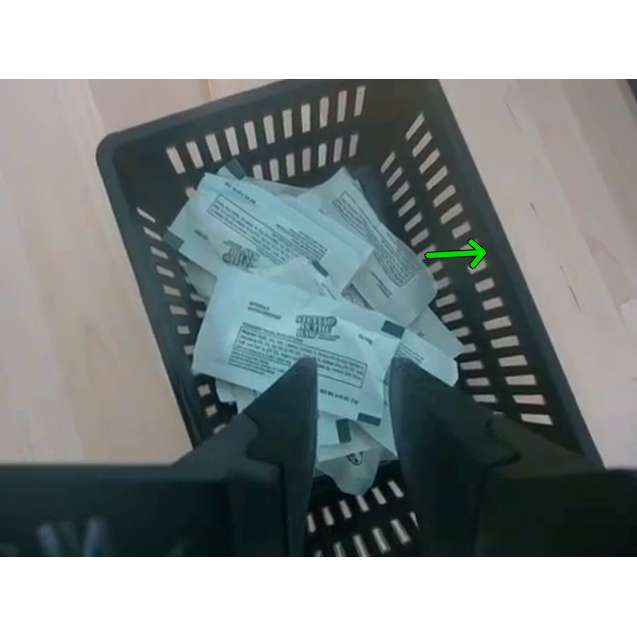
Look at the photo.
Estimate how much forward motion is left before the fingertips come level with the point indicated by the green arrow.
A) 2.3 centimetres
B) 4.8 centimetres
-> B) 4.8 centimetres
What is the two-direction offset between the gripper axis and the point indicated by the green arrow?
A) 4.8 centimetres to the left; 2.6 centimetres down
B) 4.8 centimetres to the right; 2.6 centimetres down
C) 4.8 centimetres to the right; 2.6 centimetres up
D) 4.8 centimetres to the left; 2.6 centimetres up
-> C) 4.8 centimetres to the right; 2.6 centimetres up
